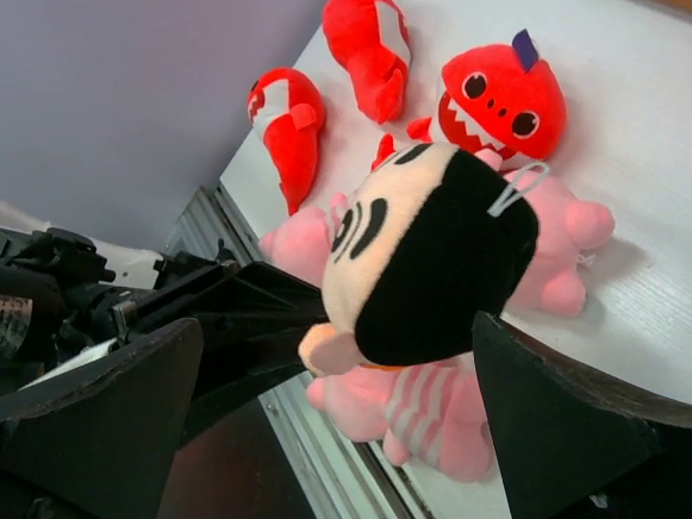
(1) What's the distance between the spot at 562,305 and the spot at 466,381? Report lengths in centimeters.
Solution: 10.1 cm
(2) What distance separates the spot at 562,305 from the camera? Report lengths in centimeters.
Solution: 37.2 cm
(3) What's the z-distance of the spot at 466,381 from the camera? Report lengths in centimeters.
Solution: 39.7 cm
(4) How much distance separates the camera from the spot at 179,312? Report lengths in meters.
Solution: 0.255 m
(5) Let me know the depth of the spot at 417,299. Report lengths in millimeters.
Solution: 189 mm
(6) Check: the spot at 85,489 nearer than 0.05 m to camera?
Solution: No
